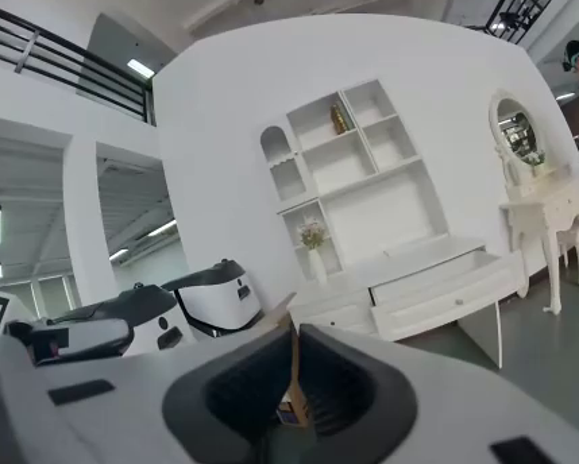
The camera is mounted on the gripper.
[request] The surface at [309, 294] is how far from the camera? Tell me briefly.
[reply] Looking through the camera, the surface at [309, 294] is about 3.6 feet away.
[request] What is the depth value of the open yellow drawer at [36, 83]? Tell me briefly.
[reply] This photo doesn't show any open yellow drawer.
